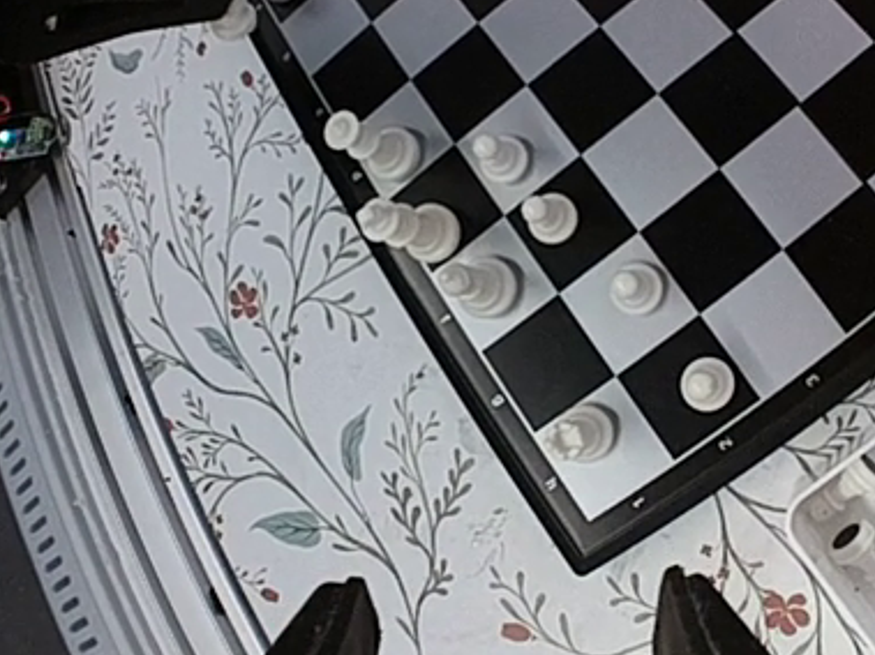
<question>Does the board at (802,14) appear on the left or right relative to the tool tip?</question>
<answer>right</answer>
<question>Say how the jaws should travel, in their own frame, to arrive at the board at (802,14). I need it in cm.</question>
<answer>right 9.5 centimetres / up 4.5 centimetres / forward 17.4 centimetres</answer>
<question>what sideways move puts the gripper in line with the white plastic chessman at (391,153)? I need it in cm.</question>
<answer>left 3.7 centimetres</answer>
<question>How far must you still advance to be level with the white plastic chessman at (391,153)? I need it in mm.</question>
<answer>around 188 millimetres</answer>
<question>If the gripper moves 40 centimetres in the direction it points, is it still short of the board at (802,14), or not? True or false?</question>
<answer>false</answer>
